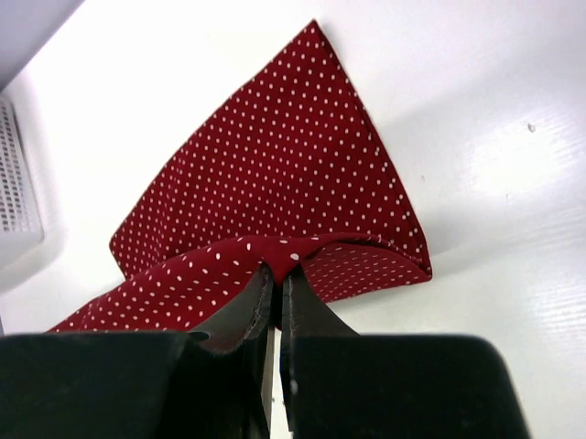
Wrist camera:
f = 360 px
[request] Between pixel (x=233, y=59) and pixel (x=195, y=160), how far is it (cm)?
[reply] About 12.6cm
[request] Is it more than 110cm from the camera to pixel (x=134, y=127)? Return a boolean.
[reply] False
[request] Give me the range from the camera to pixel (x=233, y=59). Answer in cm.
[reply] About 42.3cm
